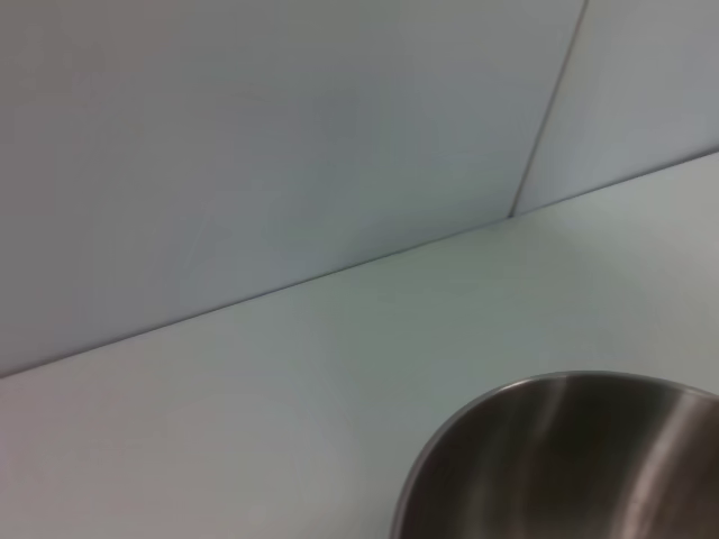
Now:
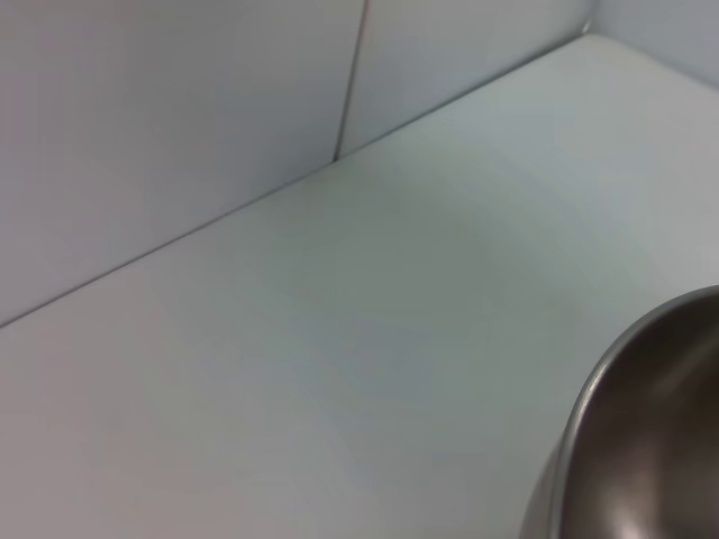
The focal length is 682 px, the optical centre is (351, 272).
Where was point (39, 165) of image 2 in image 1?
[317, 164]
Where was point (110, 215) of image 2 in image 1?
[350, 213]
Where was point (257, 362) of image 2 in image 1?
[448, 339]
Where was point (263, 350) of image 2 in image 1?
[452, 332]
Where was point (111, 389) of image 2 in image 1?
[338, 339]
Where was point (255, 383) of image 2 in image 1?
[446, 353]
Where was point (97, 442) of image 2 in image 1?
[328, 372]
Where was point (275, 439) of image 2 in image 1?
[462, 393]
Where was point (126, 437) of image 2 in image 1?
[349, 372]
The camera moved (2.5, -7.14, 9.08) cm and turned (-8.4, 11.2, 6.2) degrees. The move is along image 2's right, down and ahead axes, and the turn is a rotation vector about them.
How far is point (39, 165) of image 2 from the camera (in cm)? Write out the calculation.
Match in image 1: (317, 164)
Lens distortion: small
Without the rotation = (317, 164) rotated by (8.4, -11.2, -6.2) degrees = (158, 65)
Disparity in x = 158 - 39 = 119 px
Pixels from centre = 158 - 351 = -193 px
Depth = (focal length * move right - pixels from centre * move ahead) / disparity = (682 * 2.5 - (-193) * 9.08) / 119 = (1705 - (-1752.44)) / 119 = 3457.44 / 119 = 29.1 cm
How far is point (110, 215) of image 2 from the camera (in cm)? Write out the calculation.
Match in image 1: (350, 213)
Lens distortion: small
Without the rotation = (350, 213) rotated by (8.4, -11.2, -6.2) degrees = (201, 116)
Disparity in y = 116 - 215 = -99 px
Pixels from centre = 116 - 272 = -156 px
Depth = (focal length * move down - pixels from centre * move ahead) / disparity = (682 * (-7.14) - (-156) * 9.08) / (-99) = (-4869.48 - (-1416.48)) / (-99) = -3453 / (-99) = 34.9 cm
